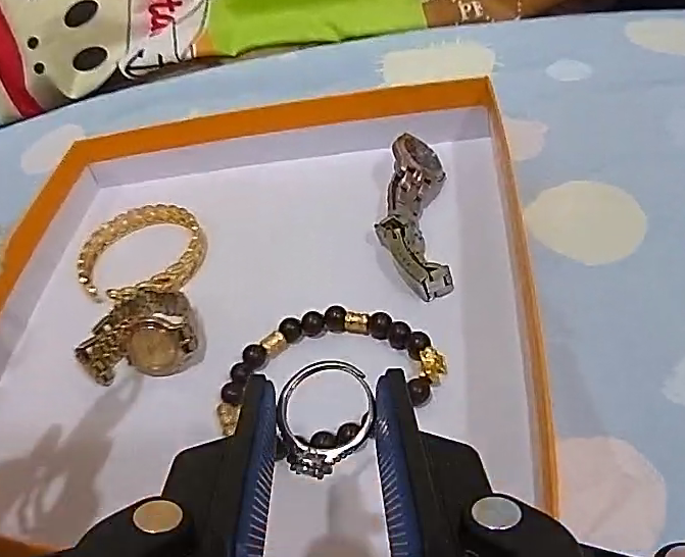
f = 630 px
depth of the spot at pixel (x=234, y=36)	16.1 in
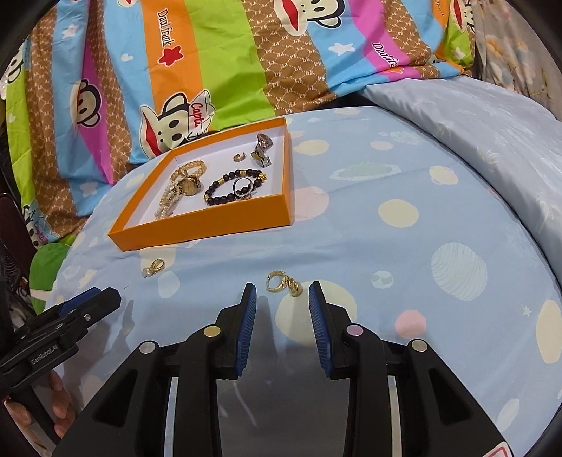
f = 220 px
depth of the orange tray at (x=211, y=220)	6.8 in
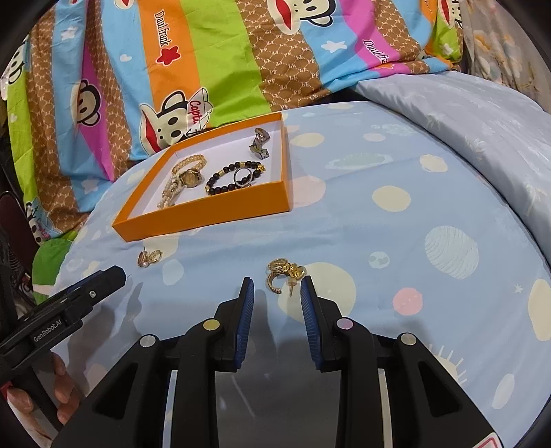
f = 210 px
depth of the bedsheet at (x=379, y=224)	5.8 in
